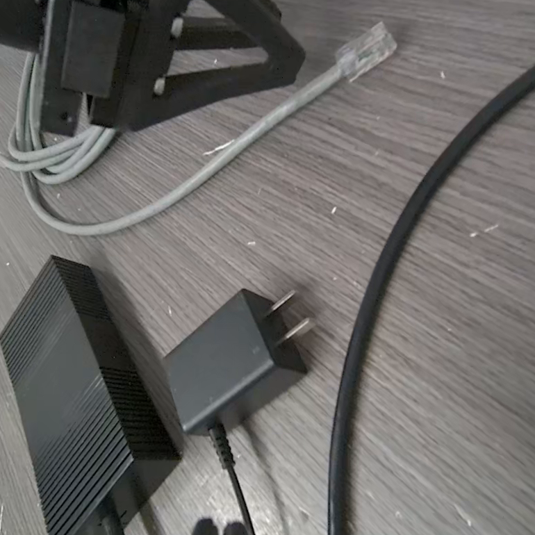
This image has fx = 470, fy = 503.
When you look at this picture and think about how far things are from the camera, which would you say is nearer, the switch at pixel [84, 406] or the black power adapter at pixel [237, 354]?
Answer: The black power adapter.
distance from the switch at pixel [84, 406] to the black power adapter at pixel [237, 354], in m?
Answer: Around 0.095 m.
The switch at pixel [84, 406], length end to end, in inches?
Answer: Around 5.5 in.
